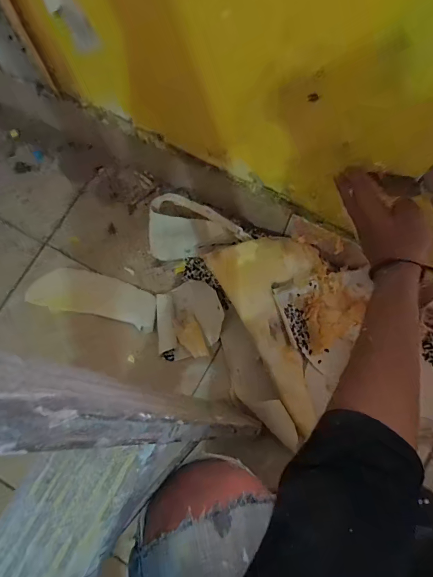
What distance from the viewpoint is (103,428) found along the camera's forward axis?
0.571ft

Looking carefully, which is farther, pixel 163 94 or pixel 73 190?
pixel 73 190

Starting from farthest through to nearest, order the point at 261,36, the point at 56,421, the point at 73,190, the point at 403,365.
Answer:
the point at 73,190 → the point at 261,36 → the point at 403,365 → the point at 56,421

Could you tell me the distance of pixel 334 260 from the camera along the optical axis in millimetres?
674

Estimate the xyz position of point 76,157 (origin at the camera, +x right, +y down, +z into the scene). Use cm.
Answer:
(-29.1, -26.4, 77.7)

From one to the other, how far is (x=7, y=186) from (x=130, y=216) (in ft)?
0.853

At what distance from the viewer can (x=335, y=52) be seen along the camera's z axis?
384 mm

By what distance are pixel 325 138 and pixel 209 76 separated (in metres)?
0.166

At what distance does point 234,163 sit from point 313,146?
145mm

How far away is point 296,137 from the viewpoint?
50.3 cm

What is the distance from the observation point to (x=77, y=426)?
0.505 feet

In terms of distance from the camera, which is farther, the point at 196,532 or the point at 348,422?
the point at 348,422

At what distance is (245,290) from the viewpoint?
55.8 cm

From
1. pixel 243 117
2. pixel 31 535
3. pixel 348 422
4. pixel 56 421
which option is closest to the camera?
pixel 56 421

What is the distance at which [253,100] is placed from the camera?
49.1cm

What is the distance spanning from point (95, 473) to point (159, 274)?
0.485m

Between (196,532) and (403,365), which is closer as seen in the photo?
(196,532)

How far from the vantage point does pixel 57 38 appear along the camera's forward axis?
0.566 m

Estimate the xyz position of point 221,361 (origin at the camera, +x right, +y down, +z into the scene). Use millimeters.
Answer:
(8, 135, 633)

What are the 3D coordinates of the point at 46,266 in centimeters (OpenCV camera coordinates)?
(-33.2, -3.8, 70.2)

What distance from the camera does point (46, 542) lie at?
0.223 meters

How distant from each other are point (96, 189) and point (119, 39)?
298mm

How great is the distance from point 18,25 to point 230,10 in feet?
1.145
